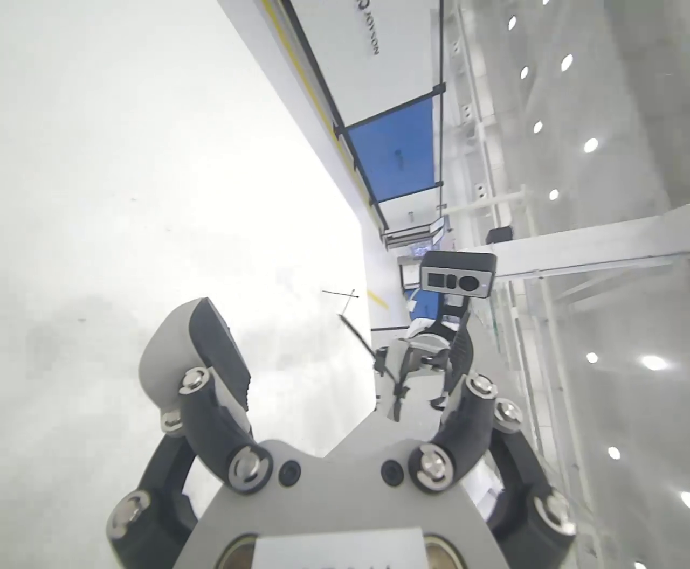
Of the two, point (x=326, y=321) and point (x=504, y=57), the one nearest the camera is point (x=326, y=321).
Between point (x=423, y=213) and point (x=163, y=276), the one lying at greater depth is point (x=423, y=213).
Of the two, point (x=573, y=199) and point (x=368, y=153), the farther is point (x=573, y=199).
Measured in 3D, the distance from point (x=368, y=153) to point (x=504, y=57) is 3.45 m.
Measured from the camera, point (x=561, y=211) is 3.37 m away.
